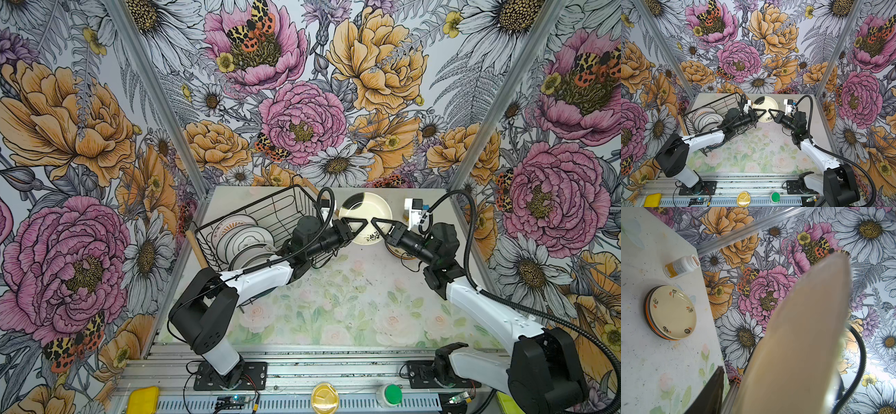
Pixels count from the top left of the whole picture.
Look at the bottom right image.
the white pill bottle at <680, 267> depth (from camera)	0.367 m
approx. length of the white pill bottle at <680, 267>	0.117 m
